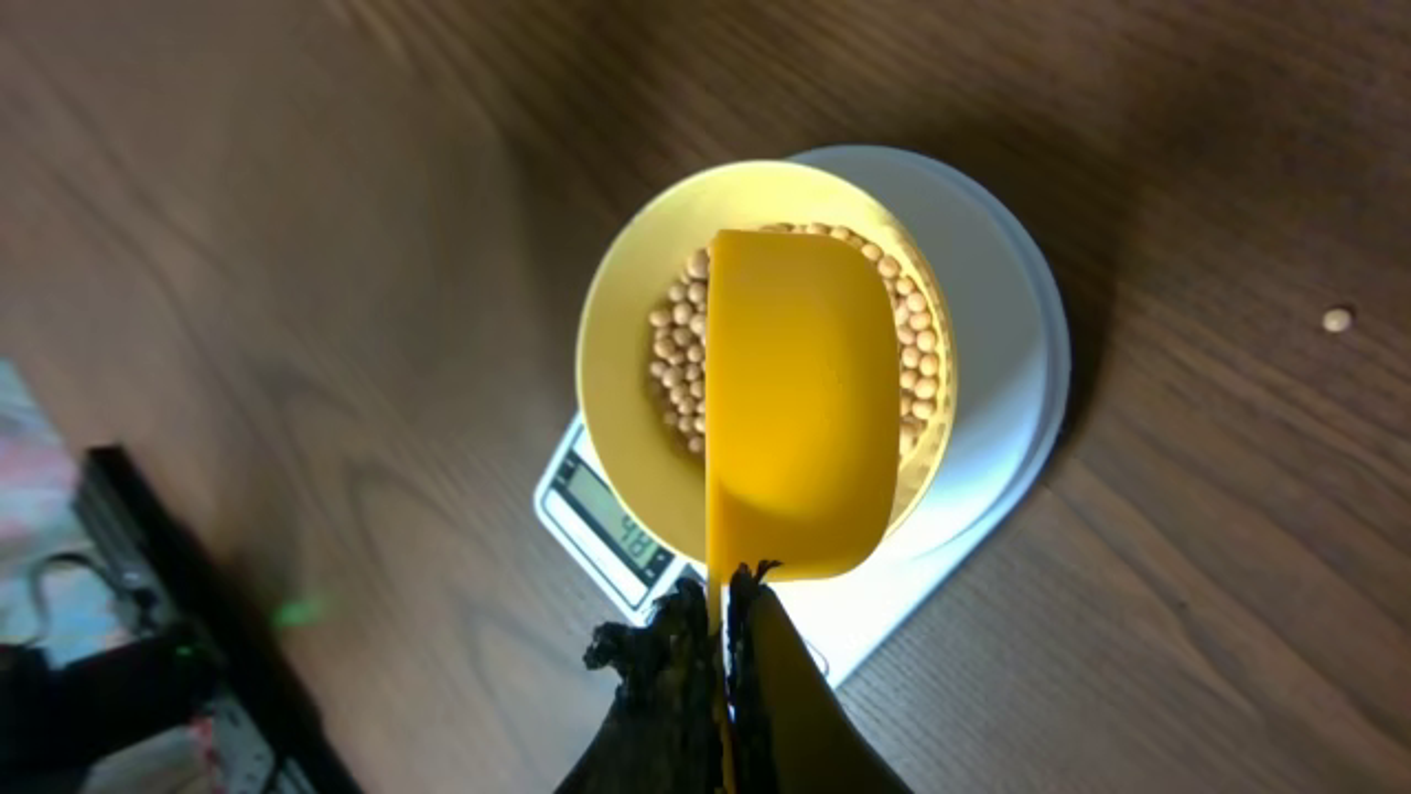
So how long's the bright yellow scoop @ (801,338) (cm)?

about 5.7 cm

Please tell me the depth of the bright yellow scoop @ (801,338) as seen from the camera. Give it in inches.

about 4.5 in

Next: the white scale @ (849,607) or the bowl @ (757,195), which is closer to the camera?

the bowl

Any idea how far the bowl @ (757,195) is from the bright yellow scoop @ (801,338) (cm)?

about 11.0 cm

